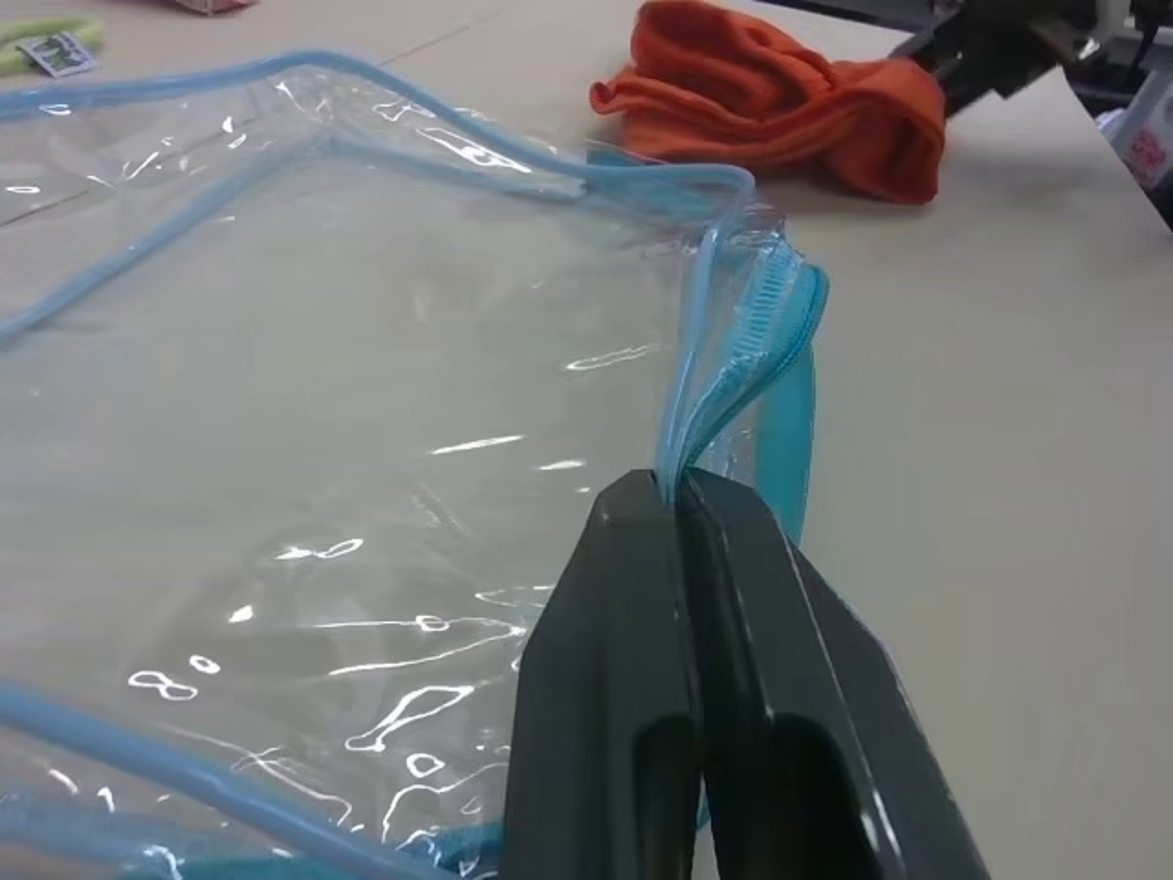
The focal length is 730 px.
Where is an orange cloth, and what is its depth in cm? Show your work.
Pixel: (719, 87)
Edge pixels: (622, 69), (943, 127)
Apparent size = √((943 - 622)² + (127 - 69)²) = 326 px
Real size ≈ 14.6 cm
Depth = focal length × real size / apparent size = 730 × 14.6 / 326 = 32.7 cm
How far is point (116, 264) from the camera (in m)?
0.208
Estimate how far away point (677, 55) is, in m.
0.320
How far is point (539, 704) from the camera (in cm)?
6.1
